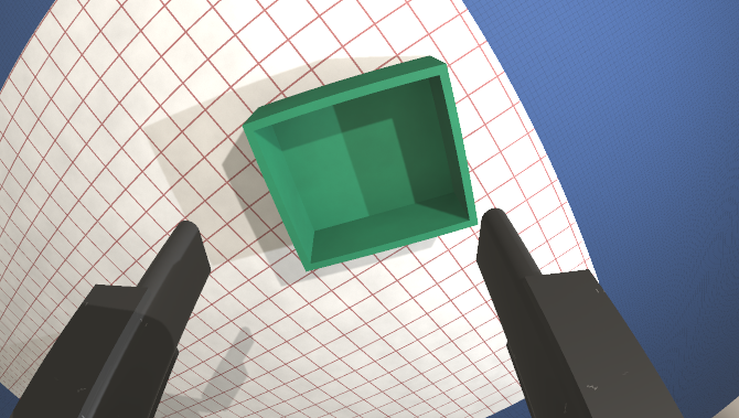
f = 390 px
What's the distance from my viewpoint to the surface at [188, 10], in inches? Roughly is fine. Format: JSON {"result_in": 12}
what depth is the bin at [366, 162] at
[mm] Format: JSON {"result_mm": 382}
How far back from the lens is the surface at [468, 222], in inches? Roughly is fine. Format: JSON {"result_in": 14}
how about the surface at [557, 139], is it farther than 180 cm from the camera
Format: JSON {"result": false}
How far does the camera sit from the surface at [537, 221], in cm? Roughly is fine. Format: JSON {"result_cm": 43}
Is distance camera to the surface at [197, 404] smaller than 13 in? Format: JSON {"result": false}
